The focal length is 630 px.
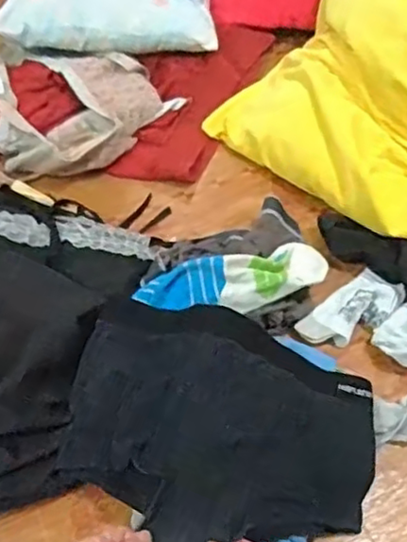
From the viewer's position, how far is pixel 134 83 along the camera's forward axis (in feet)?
3.005

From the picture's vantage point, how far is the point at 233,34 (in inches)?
39.48

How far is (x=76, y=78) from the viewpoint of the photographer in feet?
3.009

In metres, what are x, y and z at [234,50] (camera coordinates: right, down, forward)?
(0.048, -0.312, 0.991)

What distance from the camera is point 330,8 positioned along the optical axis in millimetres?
899

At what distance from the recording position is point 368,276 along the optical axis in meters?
0.770

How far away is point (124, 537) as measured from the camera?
52.4 cm

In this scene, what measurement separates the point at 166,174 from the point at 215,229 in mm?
104

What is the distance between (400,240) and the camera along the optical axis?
76.4 centimetres

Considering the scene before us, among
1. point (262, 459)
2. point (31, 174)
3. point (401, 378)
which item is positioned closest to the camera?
point (262, 459)

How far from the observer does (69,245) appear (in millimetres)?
736

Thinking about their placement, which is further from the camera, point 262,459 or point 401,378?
point 401,378

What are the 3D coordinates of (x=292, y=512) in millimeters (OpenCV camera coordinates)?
(88, 238, 590)

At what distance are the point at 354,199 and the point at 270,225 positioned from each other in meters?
0.115

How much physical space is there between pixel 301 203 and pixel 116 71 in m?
0.315

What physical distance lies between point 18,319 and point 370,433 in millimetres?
386

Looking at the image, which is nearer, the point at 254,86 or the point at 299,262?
the point at 299,262

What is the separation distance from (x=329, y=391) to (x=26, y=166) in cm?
50.1

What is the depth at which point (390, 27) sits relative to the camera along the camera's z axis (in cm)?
80.1

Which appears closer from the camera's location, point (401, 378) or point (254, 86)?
point (401, 378)

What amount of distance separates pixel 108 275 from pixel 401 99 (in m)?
0.407

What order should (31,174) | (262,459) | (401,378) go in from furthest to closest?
(31,174) > (401,378) > (262,459)

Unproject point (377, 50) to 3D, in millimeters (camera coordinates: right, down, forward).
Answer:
(207, -253, 793)
